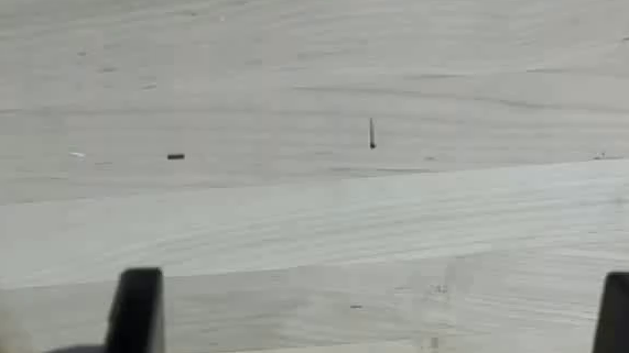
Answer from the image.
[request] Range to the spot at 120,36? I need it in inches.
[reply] 13.1 inches.
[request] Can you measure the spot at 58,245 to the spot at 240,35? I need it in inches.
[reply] 5.0 inches.
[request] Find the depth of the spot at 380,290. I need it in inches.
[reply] 15.1 inches.
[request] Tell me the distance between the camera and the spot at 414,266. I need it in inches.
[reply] 15.0 inches.
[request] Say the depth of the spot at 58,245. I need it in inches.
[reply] 14.1 inches.
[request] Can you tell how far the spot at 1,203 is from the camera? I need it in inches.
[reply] 13.7 inches.
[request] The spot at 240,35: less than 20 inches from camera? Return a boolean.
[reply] True
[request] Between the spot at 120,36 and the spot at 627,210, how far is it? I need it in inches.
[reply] 9.4 inches.
